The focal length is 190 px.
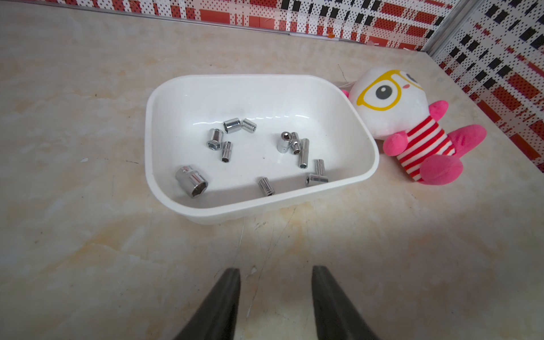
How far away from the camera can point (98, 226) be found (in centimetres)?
19.3

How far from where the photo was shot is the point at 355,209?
0.261 m

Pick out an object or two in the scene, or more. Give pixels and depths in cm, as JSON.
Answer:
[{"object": "white storage box", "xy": [265, 96], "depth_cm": 27.7}]

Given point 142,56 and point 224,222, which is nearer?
point 224,222

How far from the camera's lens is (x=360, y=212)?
0.854ft

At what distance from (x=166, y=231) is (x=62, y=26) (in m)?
0.395

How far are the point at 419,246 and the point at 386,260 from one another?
0.059 metres

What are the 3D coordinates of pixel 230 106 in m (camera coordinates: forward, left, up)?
(0.271, 0.058, 0.084)

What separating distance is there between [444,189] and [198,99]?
0.403 meters

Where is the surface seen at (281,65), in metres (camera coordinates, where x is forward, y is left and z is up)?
(0.397, -0.020, 0.205)

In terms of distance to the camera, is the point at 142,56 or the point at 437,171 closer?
the point at 437,171

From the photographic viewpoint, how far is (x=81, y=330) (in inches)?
6.13

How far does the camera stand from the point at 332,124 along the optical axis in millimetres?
295

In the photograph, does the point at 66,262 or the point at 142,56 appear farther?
the point at 142,56

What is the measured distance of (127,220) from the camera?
0.201m

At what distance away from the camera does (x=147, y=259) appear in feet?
0.614

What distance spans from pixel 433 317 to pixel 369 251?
0.088m

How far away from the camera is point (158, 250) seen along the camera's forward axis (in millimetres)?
193
